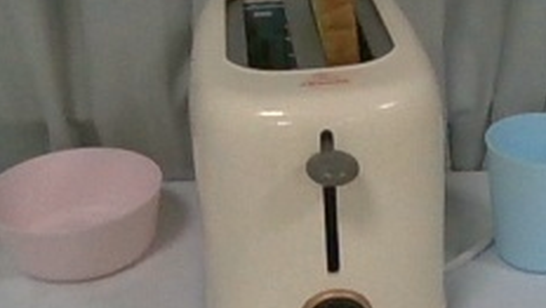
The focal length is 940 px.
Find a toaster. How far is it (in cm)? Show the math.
Position in the image: (316, 154)
Edge pixels: (196, 173), (443, 173)
Size in the image = 443 - 196 = 247 px
Actual size ≈ 12.4 cm
Depth = focal length × actual size / size in the image = 940 × 12.4 / 247 = 47.2 cm
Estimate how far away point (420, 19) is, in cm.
61.8
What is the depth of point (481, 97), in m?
0.67
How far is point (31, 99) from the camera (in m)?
0.67
